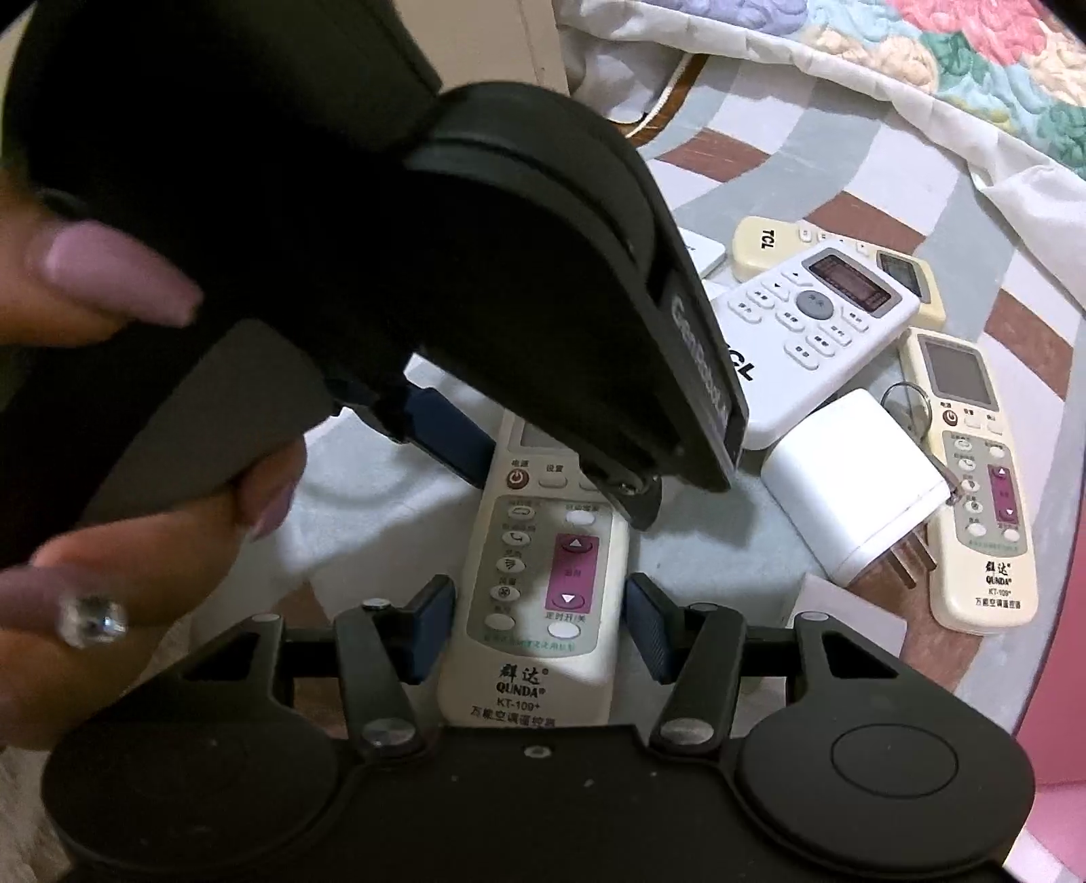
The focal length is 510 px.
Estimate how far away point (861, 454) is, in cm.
13.5
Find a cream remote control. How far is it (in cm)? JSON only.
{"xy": [533, 645], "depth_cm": 12.1}
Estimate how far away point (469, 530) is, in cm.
18.3
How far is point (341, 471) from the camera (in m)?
0.208
